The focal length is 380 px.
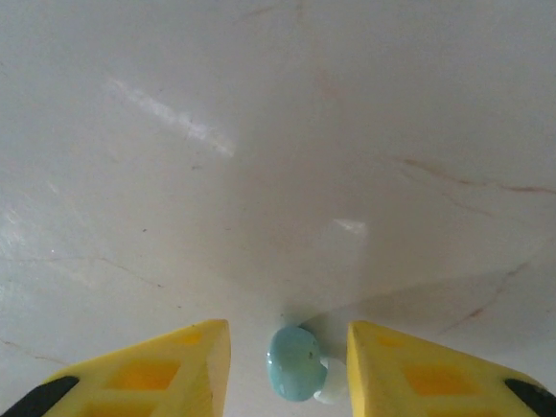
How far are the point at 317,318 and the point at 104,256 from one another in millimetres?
65

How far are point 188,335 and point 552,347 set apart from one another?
0.088 metres

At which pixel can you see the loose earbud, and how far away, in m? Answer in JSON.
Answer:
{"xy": [296, 363], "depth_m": 0.102}

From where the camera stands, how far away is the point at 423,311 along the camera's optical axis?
95 mm

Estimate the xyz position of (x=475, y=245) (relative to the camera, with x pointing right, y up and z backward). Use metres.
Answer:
(0.044, -0.008, -0.082)

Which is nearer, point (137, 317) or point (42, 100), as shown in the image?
point (42, 100)

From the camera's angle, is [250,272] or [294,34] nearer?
[294,34]

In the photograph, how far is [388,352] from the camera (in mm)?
73

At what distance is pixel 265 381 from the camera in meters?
0.125

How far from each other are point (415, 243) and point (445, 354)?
24 mm

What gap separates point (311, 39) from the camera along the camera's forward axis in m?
0.069

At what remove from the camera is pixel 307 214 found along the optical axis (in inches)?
3.47

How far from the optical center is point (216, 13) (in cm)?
7.0

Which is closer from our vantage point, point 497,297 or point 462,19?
point 462,19

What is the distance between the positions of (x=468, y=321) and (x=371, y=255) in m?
0.031

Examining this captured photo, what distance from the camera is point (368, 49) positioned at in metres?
0.067

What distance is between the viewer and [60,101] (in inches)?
3.47

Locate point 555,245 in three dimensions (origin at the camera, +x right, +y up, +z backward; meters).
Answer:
(0.058, -0.008, -0.078)
